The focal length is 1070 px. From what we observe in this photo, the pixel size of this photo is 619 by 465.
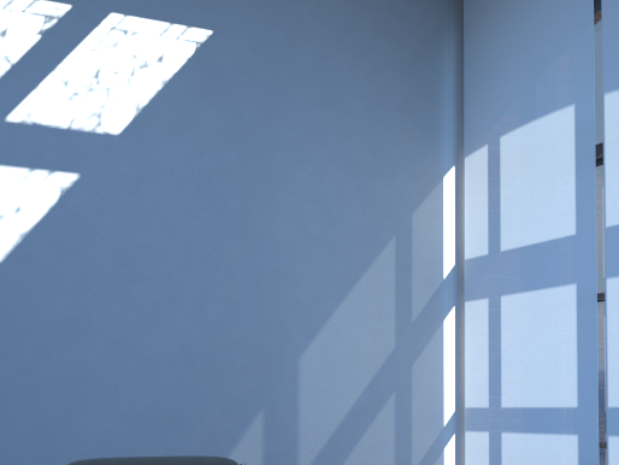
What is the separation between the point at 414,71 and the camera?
641 centimetres

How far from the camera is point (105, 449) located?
17.5 ft

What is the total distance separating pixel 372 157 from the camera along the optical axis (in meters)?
6.21

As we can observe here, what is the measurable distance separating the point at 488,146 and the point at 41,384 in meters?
2.76

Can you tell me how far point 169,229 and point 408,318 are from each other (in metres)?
1.48

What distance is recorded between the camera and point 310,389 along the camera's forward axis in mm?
5835

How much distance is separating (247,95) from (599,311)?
7.53ft

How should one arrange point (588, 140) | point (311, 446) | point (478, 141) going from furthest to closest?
point (478, 141)
point (311, 446)
point (588, 140)

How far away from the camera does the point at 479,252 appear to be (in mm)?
6101

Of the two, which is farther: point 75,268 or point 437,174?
point 437,174

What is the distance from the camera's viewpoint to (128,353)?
17.9ft

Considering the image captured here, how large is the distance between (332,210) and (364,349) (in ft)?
2.65

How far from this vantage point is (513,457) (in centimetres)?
561

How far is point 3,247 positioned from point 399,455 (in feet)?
7.89

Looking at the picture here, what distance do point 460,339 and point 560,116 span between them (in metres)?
1.51

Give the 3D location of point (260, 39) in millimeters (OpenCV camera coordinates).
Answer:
(-259, -1052, 6028)

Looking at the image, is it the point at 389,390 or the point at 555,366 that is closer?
the point at 555,366

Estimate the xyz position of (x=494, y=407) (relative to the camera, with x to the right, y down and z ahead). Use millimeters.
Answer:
(1026, 972, 5823)

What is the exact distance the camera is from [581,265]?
5.23 metres

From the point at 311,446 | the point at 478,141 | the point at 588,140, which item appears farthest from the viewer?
the point at 478,141

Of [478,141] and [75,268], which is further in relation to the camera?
[478,141]

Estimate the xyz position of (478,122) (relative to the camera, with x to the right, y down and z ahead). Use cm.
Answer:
(99, -64, 623)

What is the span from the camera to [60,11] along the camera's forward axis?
5600 mm
